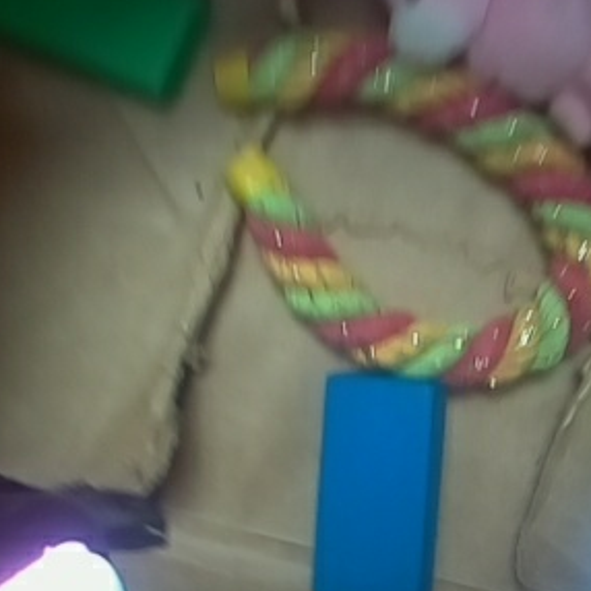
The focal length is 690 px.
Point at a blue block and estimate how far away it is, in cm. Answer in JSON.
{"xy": [381, 472], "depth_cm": 17.4}
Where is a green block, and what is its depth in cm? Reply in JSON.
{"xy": [118, 17], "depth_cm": 17.5}
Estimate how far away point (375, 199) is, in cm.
19.3
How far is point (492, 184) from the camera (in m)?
0.192
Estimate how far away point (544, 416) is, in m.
0.192
